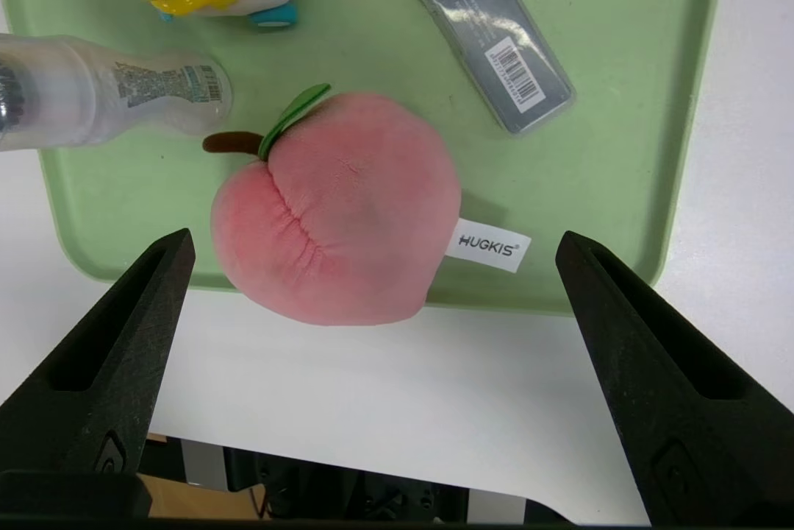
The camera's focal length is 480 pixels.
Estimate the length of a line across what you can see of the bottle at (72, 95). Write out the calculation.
Actual span ≈ 4.2 cm
Opposite edges: (69, 145), (76, 38)
Apparent span = √((76 − 69)² + (145 − 38)²) = 107 px
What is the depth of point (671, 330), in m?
0.09
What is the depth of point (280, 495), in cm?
43.0
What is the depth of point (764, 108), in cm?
21.8
